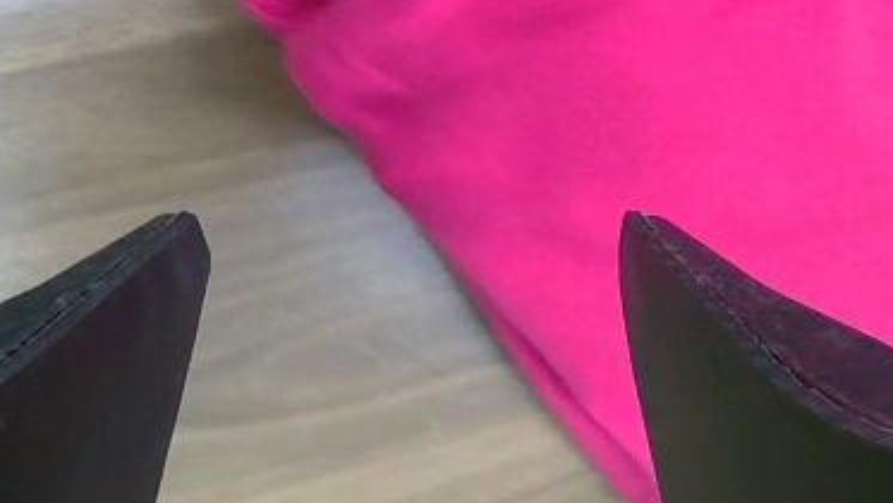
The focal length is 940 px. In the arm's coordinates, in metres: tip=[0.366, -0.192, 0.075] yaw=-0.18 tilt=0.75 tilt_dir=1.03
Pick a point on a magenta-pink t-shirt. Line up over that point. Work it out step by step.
Magenta-pink t-shirt: pixel (800, 1)
Where the gripper would land: (331, 151)
Gap right in the image ~ 0.105 m
Gap up in the image ~ 0.032 m
Image right, in the arm's axes = (cos(yaw), sin(yaw)) = (cos(-0.18), sin(-0.18)) = (0.984, -0.179)
Image up, in the arm's axes = (-sin(yaw), cos(yaw)) = (0.179, 0.984)
Move = gap right * image right + gap up * image up = 0.105 * (0.984, -0.179) + 0.032 * (0.179, 0.984) = (0.109, 0.013) m
Goal = tip + move = (0.366, -0.192) + (0.109, 0.013) = (0.475, -0.179) m
Length of the move = sqrt(0.109**2 + 0.013**2) = 0.110 m
Already lined up (within 0.02 m)? 0.110 >= 0.02, so no
